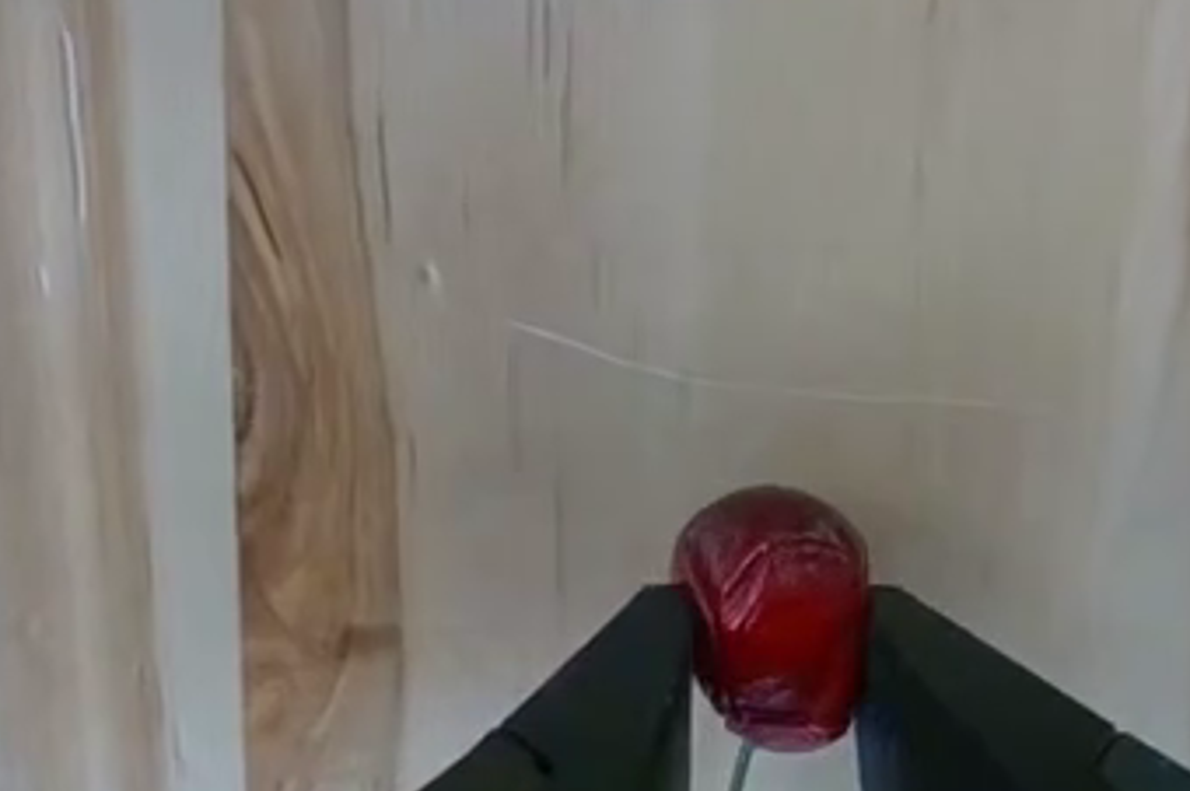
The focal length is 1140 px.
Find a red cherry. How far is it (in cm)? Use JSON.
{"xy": [768, 554], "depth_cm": 9.5}
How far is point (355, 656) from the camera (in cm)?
11.4
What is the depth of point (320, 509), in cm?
11.0
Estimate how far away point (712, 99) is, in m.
0.11
